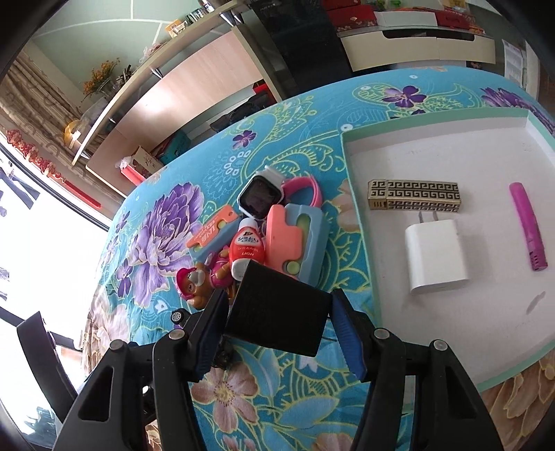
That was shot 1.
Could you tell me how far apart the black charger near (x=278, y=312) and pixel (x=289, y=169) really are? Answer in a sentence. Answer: The real-world distance between the black charger near (x=278, y=312) and pixel (x=289, y=169) is approximately 17.9 cm.
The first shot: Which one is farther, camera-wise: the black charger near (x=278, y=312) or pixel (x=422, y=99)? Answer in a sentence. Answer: Of the two, the black charger near (x=278, y=312) and pixel (x=422, y=99), the farther is pixel (x=422, y=99).
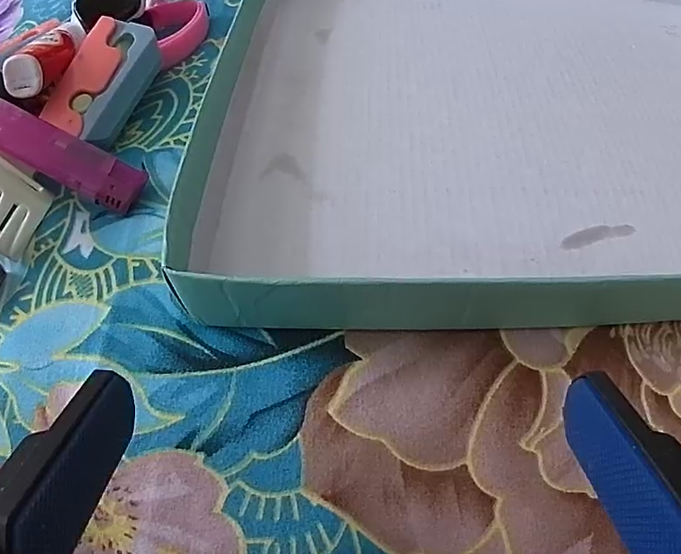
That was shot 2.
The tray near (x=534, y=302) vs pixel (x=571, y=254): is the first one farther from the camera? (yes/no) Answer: no
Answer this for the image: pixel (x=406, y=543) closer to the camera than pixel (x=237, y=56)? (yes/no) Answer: yes
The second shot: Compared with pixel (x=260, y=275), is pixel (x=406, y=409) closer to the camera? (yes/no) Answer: yes
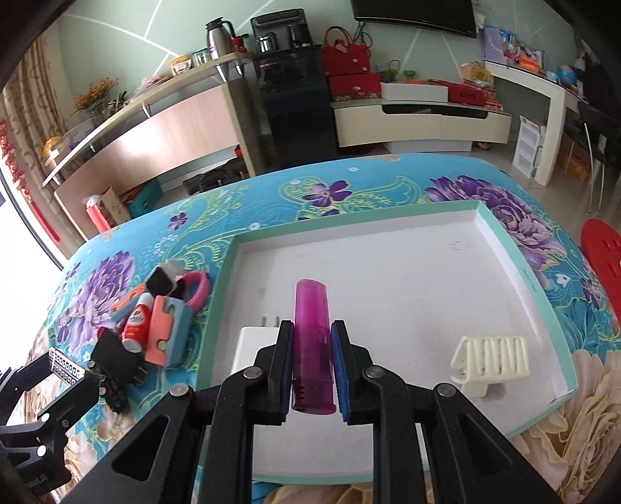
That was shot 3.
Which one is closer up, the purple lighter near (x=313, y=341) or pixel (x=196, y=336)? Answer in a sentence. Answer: When the purple lighter near (x=313, y=341) and pixel (x=196, y=336) are compared by distance to the camera, the closer is the purple lighter near (x=313, y=341).
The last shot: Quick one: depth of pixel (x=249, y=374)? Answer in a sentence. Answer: The picture puts pixel (x=249, y=374) at a depth of 7.7 cm.
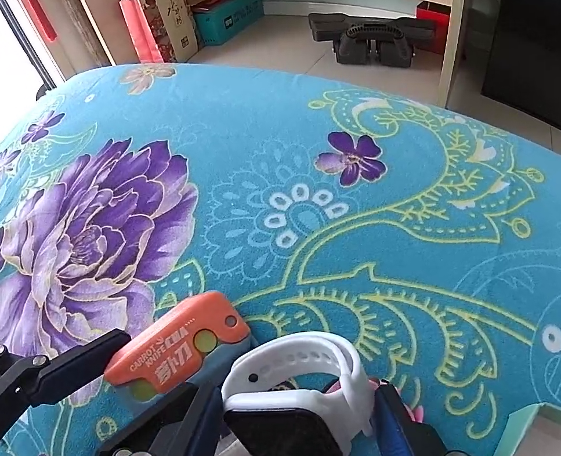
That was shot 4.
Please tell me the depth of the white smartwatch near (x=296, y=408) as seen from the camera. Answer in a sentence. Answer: The depth of the white smartwatch near (x=296, y=408) is 8.9 cm.
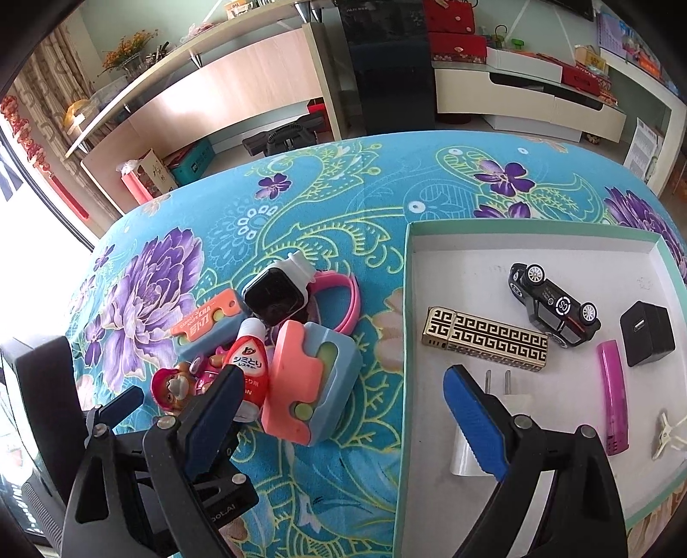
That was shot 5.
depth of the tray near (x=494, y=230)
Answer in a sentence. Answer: Along the camera's viewing axis, the tray near (x=494, y=230) is 16.2 cm out.
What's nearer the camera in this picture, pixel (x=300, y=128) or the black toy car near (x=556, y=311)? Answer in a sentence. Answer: Comparing pixel (x=300, y=128) and the black toy car near (x=556, y=311), the smaller distance from the camera belongs to the black toy car near (x=556, y=311).
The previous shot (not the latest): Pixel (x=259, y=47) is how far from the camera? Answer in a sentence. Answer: Pixel (x=259, y=47) appears at a camera distance of 124.7 cm.
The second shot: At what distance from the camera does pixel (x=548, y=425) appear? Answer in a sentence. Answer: The z-distance from the camera to pixel (x=548, y=425) is 14.4 cm.
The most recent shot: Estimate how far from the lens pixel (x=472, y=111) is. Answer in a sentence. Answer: The camera's distance to pixel (x=472, y=111) comes out to 87.6 cm.
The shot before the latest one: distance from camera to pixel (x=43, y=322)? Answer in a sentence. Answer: From the lens, pixel (x=43, y=322) is about 19.2 cm away.
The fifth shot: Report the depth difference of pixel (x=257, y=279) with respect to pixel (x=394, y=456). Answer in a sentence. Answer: Relative to pixel (x=394, y=456), pixel (x=257, y=279) is further back by 2.9 cm.
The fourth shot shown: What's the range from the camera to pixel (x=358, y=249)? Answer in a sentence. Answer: Looking through the camera, pixel (x=358, y=249) is about 18.2 cm away.
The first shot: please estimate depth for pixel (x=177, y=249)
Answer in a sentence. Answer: The z-distance from the camera to pixel (x=177, y=249) is 26.3 cm.
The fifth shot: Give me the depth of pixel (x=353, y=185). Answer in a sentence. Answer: Looking through the camera, pixel (x=353, y=185) is about 23.8 cm away.
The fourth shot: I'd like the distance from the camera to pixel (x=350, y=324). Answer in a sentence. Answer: Pixel (x=350, y=324) lies at roughly 16.2 cm from the camera.
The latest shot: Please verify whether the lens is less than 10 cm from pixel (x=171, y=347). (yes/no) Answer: no
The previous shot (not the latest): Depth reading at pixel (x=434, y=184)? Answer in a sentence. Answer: The range from the camera to pixel (x=434, y=184) is 19.7 cm.
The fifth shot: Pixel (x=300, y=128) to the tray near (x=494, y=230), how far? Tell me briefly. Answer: Straight-line distance, pixel (x=300, y=128) to the tray near (x=494, y=230): 90.9 cm.
